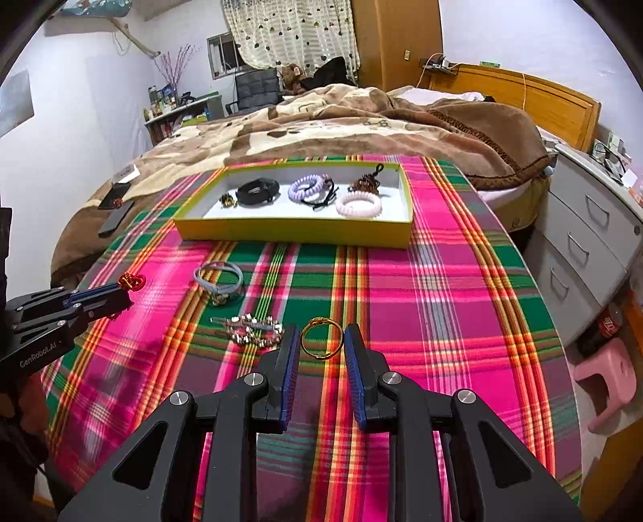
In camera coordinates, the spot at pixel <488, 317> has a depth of 6.6 in.
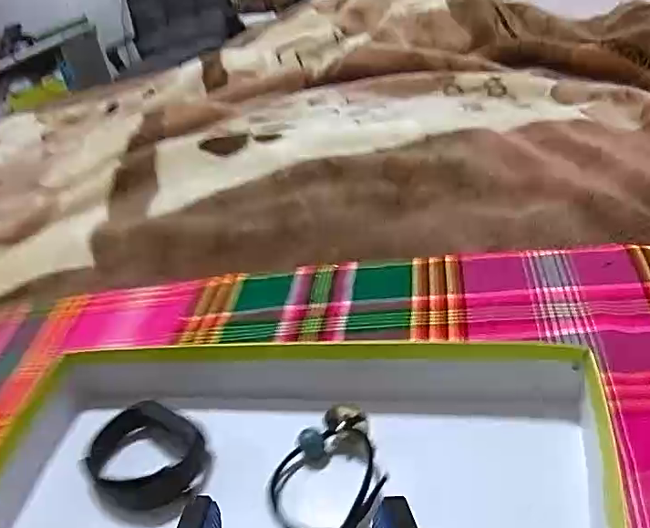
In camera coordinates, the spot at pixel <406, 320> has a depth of 12.3 in.
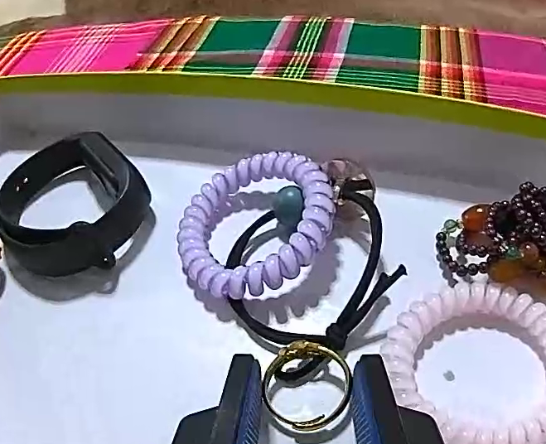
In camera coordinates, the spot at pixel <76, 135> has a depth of 7.5 in.
